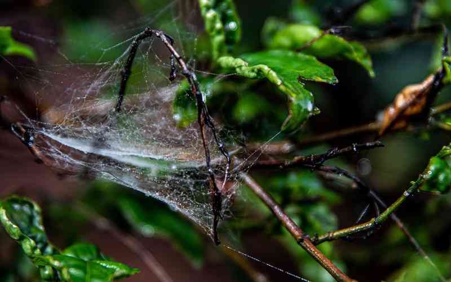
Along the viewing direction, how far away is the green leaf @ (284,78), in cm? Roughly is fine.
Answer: It's about 31 centimeters away.
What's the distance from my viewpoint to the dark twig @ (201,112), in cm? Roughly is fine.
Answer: I'd say 32 centimeters.
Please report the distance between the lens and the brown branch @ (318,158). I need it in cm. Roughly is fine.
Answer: Its depth is about 32 centimeters.
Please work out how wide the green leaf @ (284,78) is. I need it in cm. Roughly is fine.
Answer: That'd be about 4 centimeters.
